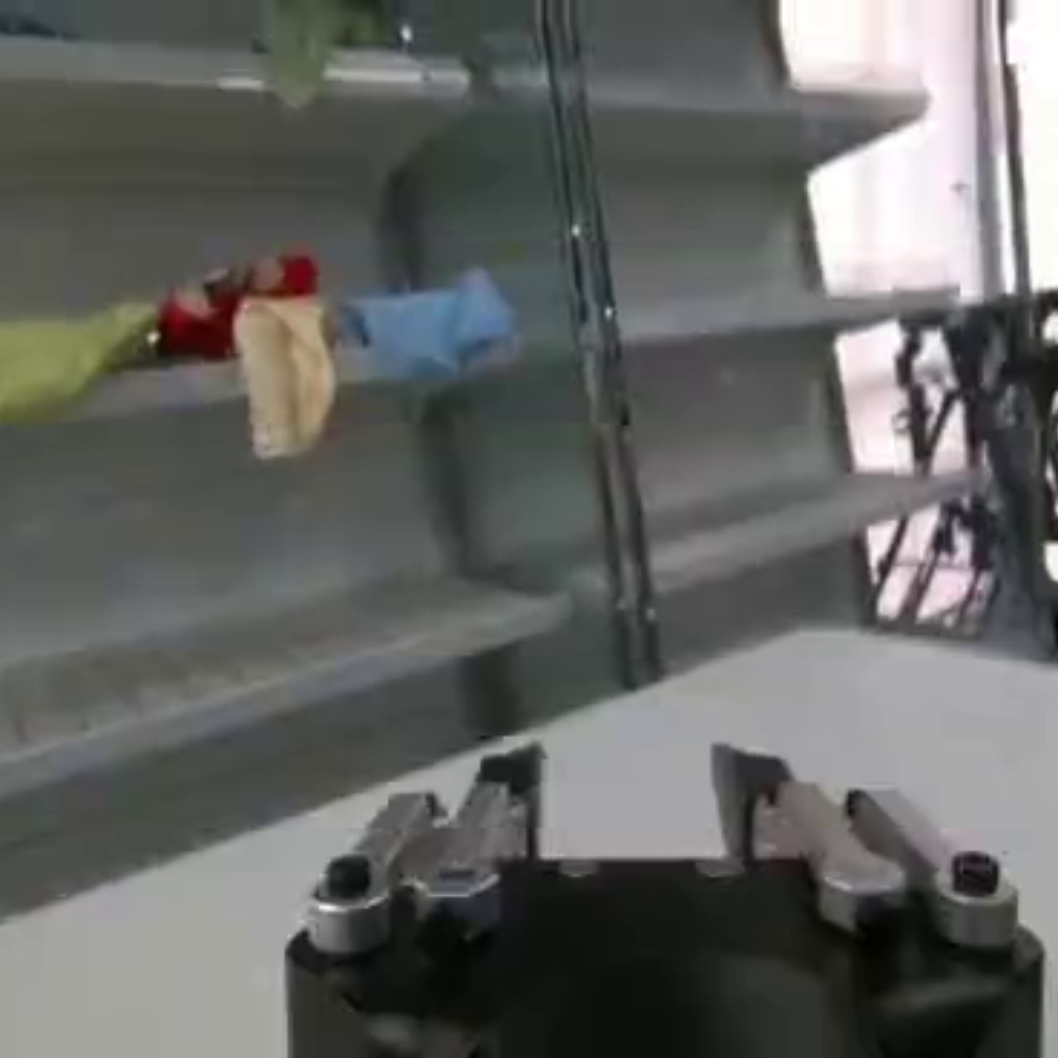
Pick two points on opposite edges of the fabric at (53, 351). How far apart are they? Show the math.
Physical span ≈ 8.9 cm
Endpoints: (50, 320), (61, 408)
Span in the image = sqrt((61 - 50)^2 + (408 - 320)^2) = 89 px
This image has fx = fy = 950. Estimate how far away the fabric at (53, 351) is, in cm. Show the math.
Distance = focal length * physical span / span in the image = 950 * 8.9 / 89 = 95.0 cm
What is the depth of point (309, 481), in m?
1.453
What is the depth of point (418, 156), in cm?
139.7
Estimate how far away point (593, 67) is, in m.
1.301
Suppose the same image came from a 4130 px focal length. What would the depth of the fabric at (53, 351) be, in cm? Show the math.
Distance = focal length * physical span / span in the image = 4130 * 8.9 / 89 = 413.0 cm
